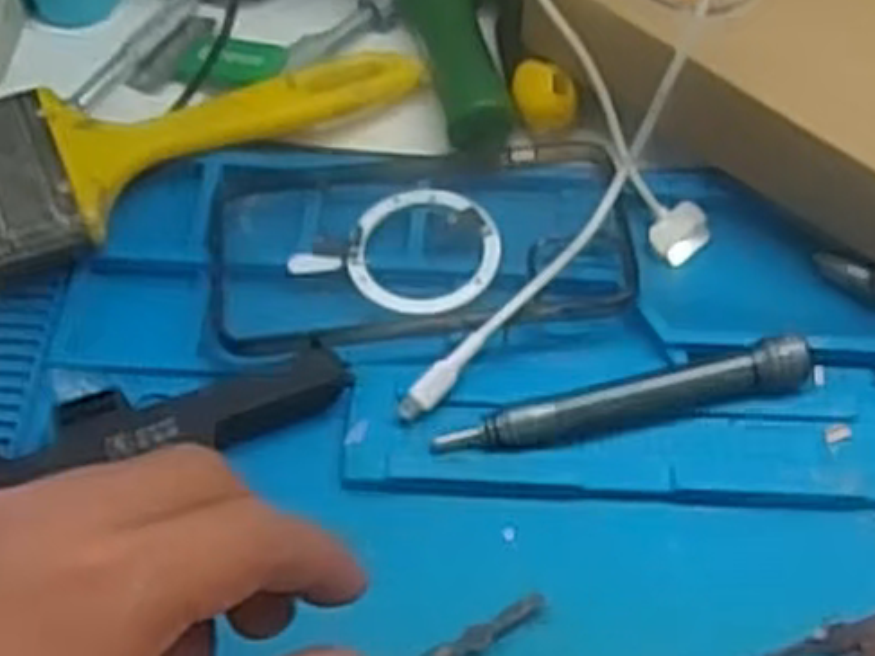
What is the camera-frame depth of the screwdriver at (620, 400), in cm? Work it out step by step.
Opposite edges: (430, 444), (810, 359)
True size parallel to the image plane ≈ 13.3 cm
Apparent size = sqrt((810 - 430)^2 + (444 - 359)^2) = 389 px
Focal length ≈ 1330 px
Depth = focal length * true size / apparent size = 1330 * 13.3 / 389 = 45.5 cm
